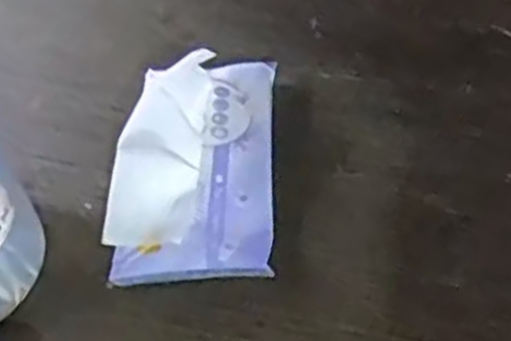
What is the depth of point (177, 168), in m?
0.557
